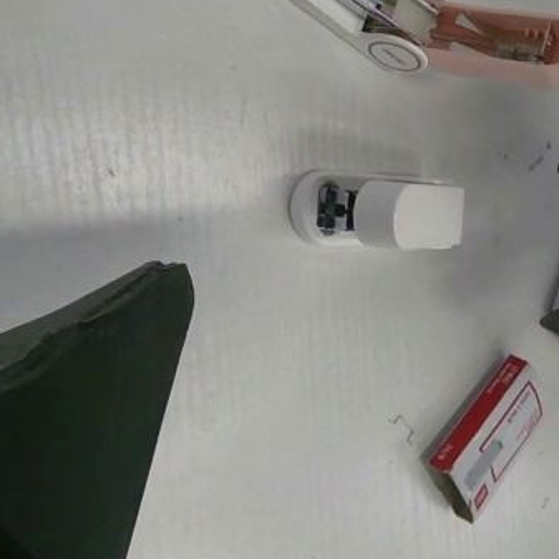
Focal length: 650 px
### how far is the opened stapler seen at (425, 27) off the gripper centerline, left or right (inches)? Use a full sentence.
Taken left-right from the claw, the opened stapler seen at (425, 27) is located 0.7 inches to the right.

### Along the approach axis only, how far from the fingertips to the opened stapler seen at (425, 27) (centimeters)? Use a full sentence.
For the fingertips to be even with the opened stapler seen at (425, 27), the arm must advance 12.2 centimeters.

